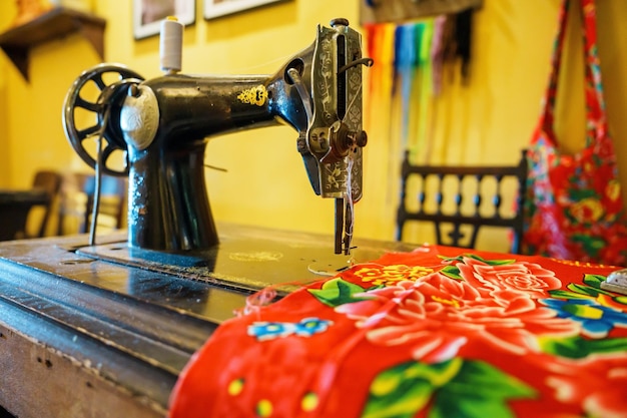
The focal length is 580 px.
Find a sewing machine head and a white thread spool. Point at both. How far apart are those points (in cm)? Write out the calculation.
Sewing machine head: at (219, 109), depth ~ 65.4 cm
White thread spool: at (171, 45), depth ~ 71.1 cm
Difference across the image ~ 11.2 cm
Depth difference = 71.1 - 65.4 = 5.7 cm
Straight-line distance = sqrt(difference across the image**2 + depth difference**2) = sqrt(11.2**2 + 5.7**2) = 12.6 cm
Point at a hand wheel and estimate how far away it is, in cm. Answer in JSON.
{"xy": [98, 111], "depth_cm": 70.8}
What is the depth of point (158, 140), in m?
0.690
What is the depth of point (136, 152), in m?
0.707
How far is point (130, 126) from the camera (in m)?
0.691
